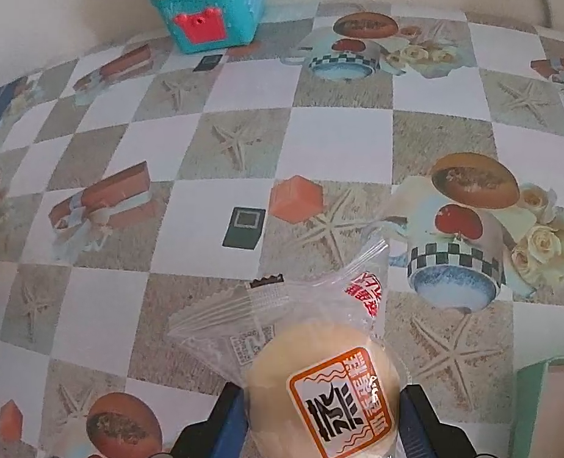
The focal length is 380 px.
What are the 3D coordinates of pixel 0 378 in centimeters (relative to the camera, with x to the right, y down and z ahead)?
(-20.7, 9.4, 19.9)

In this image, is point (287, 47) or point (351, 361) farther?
point (287, 47)

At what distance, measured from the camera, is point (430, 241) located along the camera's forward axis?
0.18m

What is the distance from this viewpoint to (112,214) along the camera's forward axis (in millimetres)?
236

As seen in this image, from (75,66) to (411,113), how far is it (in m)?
0.37

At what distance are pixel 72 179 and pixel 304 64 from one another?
0.652 ft

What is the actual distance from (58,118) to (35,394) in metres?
0.26

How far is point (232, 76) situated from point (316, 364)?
0.798 ft

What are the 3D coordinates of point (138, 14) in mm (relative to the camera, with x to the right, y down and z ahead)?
(-157, -238, 338)

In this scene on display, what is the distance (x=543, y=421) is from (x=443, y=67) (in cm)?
24.2

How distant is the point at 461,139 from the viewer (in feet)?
0.69

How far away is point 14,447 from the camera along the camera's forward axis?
173mm

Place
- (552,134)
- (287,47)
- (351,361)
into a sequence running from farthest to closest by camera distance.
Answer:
(287,47), (552,134), (351,361)

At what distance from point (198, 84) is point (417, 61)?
16.9 cm

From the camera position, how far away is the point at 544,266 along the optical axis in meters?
0.16

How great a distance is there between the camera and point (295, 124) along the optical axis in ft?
0.78

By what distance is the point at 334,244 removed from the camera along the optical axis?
0.19 metres

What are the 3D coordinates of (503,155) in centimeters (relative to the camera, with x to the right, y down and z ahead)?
(13.4, -5.0, 20.0)

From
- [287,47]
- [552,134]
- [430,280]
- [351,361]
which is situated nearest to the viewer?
[351,361]

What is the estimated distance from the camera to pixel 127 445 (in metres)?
0.16

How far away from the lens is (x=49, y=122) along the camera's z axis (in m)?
0.32

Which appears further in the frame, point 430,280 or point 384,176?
point 384,176
